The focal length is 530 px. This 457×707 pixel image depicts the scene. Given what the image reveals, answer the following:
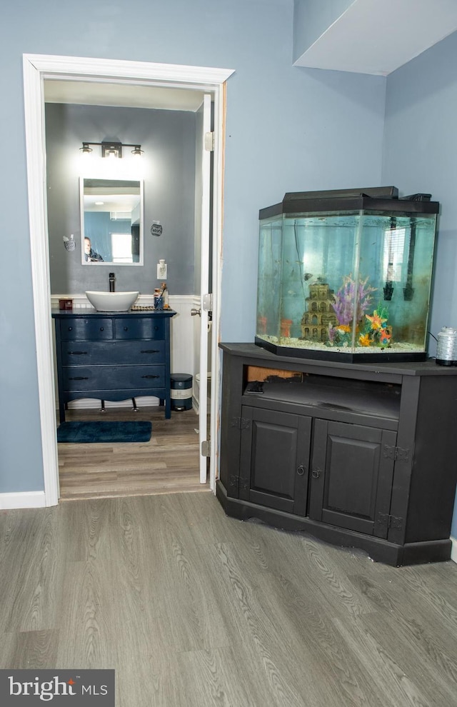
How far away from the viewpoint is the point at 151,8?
2631 millimetres

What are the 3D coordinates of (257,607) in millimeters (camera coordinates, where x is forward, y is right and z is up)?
(2064, 112, -986)

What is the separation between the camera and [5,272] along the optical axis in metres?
2.69

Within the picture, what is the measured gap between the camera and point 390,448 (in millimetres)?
2344

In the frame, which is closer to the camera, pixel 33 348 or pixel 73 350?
pixel 33 348

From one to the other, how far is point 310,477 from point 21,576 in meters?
1.35

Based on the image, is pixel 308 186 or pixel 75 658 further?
pixel 308 186

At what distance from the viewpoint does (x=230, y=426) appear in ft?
9.07

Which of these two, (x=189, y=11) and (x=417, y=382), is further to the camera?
(x=189, y=11)

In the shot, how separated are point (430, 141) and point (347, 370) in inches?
46.8

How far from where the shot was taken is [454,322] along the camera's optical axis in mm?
2398

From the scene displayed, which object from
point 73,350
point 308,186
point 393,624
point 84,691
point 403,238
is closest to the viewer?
point 84,691

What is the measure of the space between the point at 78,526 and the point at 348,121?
8.54 ft

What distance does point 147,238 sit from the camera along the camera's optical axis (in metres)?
4.96

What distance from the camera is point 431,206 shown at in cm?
235

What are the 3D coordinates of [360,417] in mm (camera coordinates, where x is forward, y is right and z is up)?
(2395, 597, -288)

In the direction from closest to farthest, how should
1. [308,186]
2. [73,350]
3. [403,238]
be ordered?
[403,238] → [308,186] → [73,350]

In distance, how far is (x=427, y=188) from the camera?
2582mm

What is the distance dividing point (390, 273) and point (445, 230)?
0.34 metres

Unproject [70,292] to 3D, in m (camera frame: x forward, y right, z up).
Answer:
(4.83, -1.44, 0.56)

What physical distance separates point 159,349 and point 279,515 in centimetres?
229

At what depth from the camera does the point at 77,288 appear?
4840 mm

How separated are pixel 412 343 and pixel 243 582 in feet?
4.25
